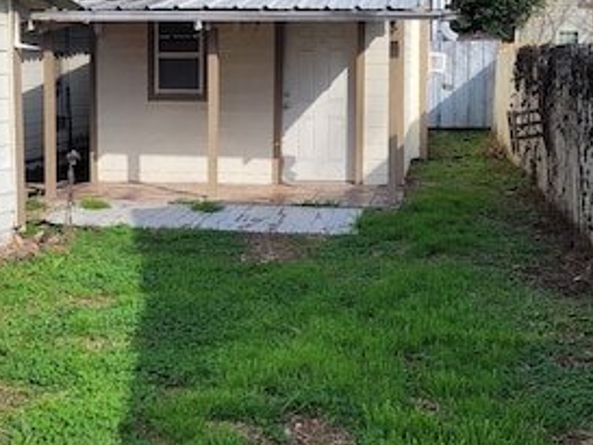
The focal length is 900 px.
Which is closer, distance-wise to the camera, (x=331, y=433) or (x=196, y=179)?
(x=331, y=433)

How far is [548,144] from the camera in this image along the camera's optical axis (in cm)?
1013

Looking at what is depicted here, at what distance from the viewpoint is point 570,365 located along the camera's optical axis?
5148 millimetres

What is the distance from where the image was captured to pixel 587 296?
21.6 ft

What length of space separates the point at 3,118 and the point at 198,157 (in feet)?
13.5

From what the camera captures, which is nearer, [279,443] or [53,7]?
[279,443]

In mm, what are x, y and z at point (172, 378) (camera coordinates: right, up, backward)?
(-666, -829, -4859)

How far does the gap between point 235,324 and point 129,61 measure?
6918 millimetres

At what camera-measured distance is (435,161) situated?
1479cm

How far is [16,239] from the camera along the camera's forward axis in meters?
8.49

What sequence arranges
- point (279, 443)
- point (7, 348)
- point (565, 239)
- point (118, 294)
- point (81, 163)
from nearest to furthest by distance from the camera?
point (279, 443) → point (7, 348) → point (118, 294) → point (565, 239) → point (81, 163)

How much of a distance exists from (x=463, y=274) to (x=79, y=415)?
372cm

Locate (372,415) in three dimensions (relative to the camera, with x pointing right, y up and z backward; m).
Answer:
(0.34, -0.88, -4.33)

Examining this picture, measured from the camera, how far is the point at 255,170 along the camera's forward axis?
12066 mm

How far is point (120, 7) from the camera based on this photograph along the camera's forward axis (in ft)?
33.8

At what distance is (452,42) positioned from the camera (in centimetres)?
2013

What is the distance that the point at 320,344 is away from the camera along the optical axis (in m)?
5.39

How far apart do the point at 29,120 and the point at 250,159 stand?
3212 mm

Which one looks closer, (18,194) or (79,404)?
(79,404)

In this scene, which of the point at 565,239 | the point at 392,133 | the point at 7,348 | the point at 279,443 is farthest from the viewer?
the point at 392,133

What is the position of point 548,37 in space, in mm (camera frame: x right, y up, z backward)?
(7599, 5655, -28180)

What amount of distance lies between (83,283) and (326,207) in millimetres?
3980

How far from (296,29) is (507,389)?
782 cm
